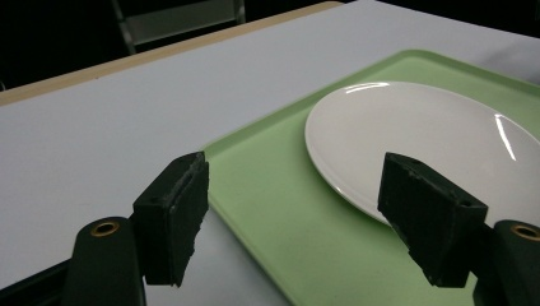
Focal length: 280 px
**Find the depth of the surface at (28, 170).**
The depth is 25.6 cm.

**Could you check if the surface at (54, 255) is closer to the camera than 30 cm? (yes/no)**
Yes.

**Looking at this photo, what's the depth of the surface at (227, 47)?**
I'd say 44.3 cm.

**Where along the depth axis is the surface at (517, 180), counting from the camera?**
About 23.4 cm.

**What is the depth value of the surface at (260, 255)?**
18.8 cm, roughly.

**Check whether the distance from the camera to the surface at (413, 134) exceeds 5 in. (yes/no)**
Yes.

